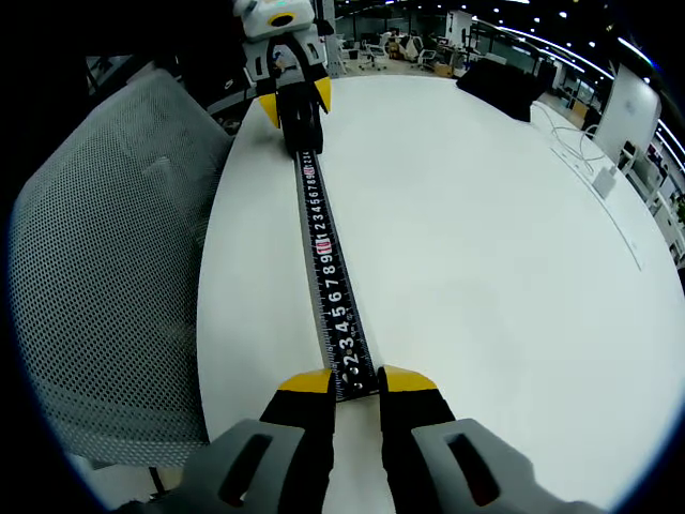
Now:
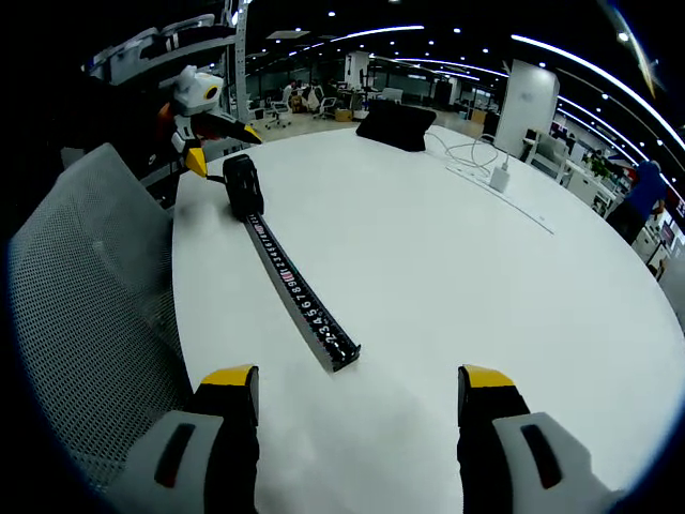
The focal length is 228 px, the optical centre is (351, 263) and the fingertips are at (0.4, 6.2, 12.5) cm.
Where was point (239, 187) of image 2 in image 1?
[293, 119]
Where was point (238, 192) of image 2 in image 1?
[291, 124]
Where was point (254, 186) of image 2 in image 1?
[312, 120]
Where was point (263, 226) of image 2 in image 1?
[316, 169]
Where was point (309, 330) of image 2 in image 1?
[320, 307]
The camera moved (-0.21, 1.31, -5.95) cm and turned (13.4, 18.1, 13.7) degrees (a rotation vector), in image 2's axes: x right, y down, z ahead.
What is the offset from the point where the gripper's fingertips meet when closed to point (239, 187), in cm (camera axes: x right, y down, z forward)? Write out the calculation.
Same point in image 1: (293, 119)
Lens distortion: too large to triangulate
Depth by eye ≈ 27.0 cm
Right of the camera ≈ -15.3 cm
Down from the camera ≈ -10.2 cm
From the fingertips = (right, down, depth) - fingertips = (-15.3, -10.2, 27.0) - (0.4, 6.2, 12.5) = (-15.7, -16.4, 14.5) cm
Is that point where the fingertips would close? no
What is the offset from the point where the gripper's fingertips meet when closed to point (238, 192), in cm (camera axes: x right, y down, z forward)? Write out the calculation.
Same point in image 1: (291, 124)
Lens distortion: too large to triangulate
Depth by eye ≈ 27.2 cm
Right of the camera ≈ -15.5 cm
Down from the camera ≈ -9.7 cm
From the fingertips = (right, down, depth) - fingertips = (-15.5, -9.7, 27.2) - (0.4, 6.2, 12.5) = (-15.9, -15.9, 14.7) cm
Is that point where the fingertips would close? no
